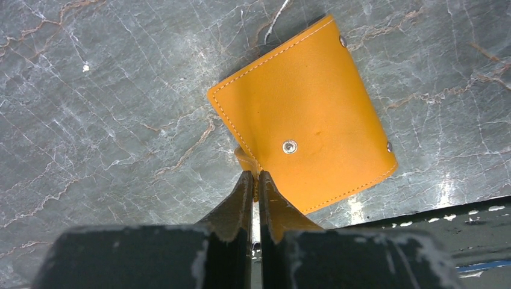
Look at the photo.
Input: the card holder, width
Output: 75 mm
